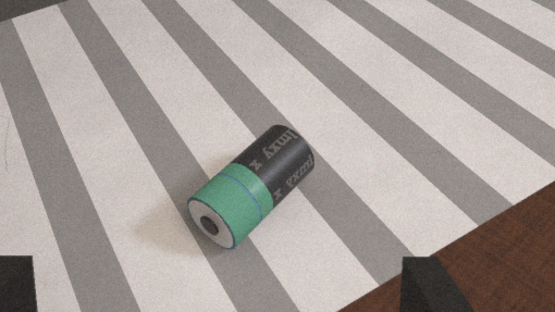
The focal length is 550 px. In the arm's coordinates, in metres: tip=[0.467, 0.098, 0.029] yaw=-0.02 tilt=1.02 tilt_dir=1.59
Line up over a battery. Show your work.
Battery: pixel (250, 186)
Going straight down, the gripper lands: below the picture
Error right in the picture ≈ -0.001 m
Error up in the picture ≈ 0.079 m
Picture right, in the arm's axes = (cos(yaw), sin(yaw)) = (cos(-0.02), sin(-0.02)) = (1.000, -0.020)
Picture up, in the arm's axes = (-sin(yaw), cos(yaw)) = (0.020, 1.000)
Move = error right × picture right + error up × picture up = -0.001 × (1.000, -0.020) + 0.079 × (0.020, 1.000) = (0.001, 0.079) m
New position = tip + move = (0.467, 0.098) + (0.001, 0.079) = (0.468, 0.177) m
Distance to move = √(0.001² + 0.079²) = 0.079 m
Lined up to begin with (within 0.02 m)? 0.079 ≥ 0.02, so no
